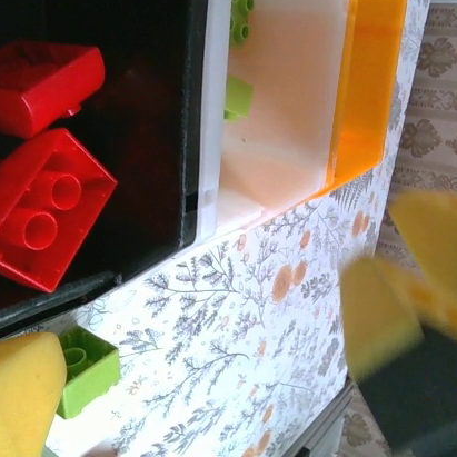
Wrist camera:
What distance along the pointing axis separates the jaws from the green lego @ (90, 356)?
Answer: ~3.3 inches
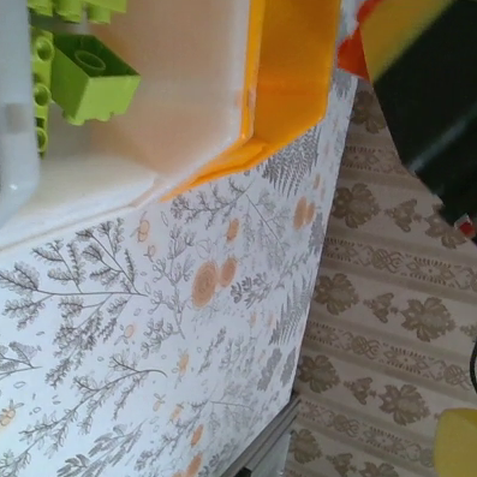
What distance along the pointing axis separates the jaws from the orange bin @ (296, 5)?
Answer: ~9.6 inches
